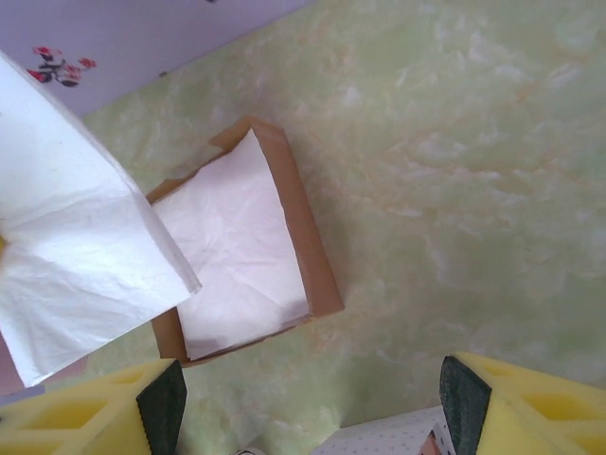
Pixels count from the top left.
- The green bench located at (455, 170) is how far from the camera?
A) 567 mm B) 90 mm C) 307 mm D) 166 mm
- C
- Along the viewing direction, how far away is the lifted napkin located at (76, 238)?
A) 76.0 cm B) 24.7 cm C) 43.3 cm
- B
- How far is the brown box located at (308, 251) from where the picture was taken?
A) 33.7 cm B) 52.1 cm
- A
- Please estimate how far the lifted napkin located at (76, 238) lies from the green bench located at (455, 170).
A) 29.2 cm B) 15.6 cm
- A
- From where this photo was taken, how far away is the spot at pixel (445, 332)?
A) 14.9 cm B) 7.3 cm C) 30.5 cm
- C
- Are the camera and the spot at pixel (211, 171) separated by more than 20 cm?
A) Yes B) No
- A
